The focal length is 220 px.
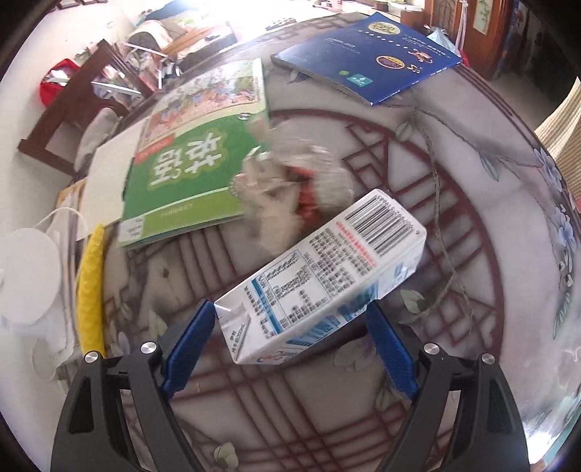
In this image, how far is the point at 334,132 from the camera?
183 mm

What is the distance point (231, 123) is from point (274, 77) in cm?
10.0

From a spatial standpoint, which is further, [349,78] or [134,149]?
[134,149]

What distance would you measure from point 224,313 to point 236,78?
0.908 feet

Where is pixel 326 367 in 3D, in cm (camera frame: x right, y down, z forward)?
(2.5, 8.5, 13.6)

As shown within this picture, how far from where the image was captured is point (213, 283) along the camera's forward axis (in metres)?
0.170

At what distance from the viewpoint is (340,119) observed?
18.6 centimetres

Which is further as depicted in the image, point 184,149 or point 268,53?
point 268,53

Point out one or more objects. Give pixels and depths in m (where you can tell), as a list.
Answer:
- yellow strip (91,283)
- crumpled clear wrapper (291,182)
- white milk carton (327,269): 0.104 m
- green book (193,174): 0.188 m
- patterned table (327,407): 0.128 m
- blue book (367,55)

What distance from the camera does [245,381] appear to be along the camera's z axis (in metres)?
0.144

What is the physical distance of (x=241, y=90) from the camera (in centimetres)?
21.5

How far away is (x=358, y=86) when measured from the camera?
7.22 inches

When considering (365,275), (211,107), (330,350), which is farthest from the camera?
(211,107)

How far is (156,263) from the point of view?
0.188 meters

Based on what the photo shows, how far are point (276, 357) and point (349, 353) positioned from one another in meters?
0.051

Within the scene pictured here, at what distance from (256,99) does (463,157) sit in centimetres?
22.1

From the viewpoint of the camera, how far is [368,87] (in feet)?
0.596

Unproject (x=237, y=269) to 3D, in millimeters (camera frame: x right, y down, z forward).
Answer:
(-41, 19, 168)
